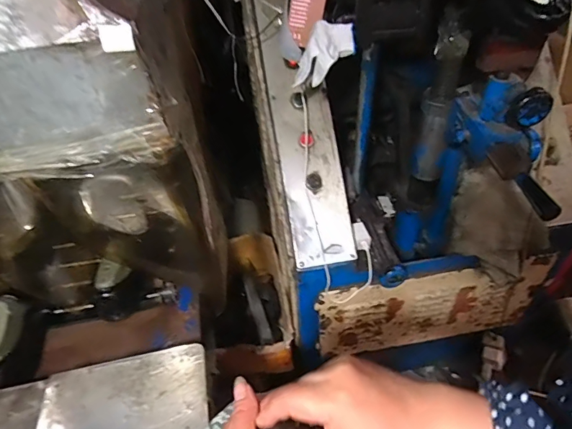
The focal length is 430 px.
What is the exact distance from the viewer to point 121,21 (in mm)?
421

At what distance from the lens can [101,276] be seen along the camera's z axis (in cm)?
75.4

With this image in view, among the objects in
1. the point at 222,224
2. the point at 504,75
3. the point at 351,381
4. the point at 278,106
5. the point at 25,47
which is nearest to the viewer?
the point at 351,381

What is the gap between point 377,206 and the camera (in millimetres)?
1021

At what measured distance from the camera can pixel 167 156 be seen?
54.4cm

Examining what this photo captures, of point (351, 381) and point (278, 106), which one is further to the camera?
point (278, 106)

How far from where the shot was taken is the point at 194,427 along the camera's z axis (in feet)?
1.797

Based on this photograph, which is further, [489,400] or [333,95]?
[333,95]

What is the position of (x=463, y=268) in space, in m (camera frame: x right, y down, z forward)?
(0.395, 0.119, 0.948)

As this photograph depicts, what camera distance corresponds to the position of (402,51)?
1001mm

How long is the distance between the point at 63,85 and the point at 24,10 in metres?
0.074

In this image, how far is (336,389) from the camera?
12.10 inches

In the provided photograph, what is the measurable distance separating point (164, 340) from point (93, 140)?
14.96 inches

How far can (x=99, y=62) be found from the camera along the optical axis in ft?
1.442

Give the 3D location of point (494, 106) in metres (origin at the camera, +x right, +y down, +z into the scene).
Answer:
(0.318, -0.165, 0.649)

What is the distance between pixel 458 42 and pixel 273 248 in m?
0.734

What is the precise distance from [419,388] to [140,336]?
54.5 centimetres

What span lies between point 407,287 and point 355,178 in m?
0.280

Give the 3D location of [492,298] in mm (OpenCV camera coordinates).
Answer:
(521, 212, 1076)

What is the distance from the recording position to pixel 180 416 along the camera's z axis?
0.558 meters

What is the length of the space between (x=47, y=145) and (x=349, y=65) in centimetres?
79.6

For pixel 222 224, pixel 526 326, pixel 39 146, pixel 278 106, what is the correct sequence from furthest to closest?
pixel 526 326 → pixel 278 106 → pixel 222 224 → pixel 39 146
